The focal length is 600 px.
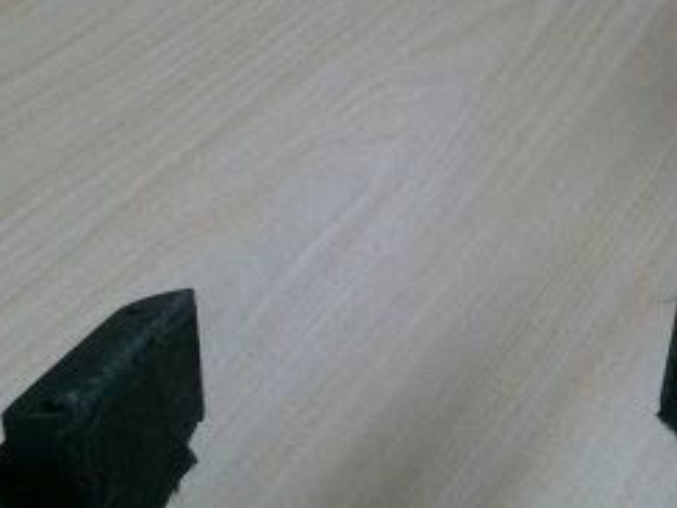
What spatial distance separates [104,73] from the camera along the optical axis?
248mm

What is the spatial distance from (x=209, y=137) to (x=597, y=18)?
7.11 inches

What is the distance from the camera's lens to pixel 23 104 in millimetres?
240

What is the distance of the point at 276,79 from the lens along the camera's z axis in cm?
24.7

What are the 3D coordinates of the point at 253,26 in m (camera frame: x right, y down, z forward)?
(-0.035, -0.096, 0.262)

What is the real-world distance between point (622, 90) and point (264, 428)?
0.649ft

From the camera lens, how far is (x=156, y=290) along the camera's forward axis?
201mm

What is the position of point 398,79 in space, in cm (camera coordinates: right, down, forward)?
(2.5, -7.1, 24.8)

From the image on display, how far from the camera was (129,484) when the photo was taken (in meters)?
0.072

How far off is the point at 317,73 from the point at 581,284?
13.2cm

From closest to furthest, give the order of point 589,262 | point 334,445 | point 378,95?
point 334,445 → point 589,262 → point 378,95

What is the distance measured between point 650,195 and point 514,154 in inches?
2.10

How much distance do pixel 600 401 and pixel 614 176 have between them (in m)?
0.091

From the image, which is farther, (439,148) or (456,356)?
(439,148)

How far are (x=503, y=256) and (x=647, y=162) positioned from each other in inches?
2.97

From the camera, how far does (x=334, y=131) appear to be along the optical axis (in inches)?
9.22

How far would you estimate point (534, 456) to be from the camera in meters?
0.174

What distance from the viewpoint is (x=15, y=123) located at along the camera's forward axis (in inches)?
9.25

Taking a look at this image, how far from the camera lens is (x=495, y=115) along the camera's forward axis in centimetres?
24.0

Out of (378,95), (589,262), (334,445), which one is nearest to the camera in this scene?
(334,445)

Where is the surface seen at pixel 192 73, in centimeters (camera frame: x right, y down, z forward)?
(-5.7, -7.2, 24.8)

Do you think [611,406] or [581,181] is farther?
[581,181]

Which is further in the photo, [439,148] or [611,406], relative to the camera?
[439,148]
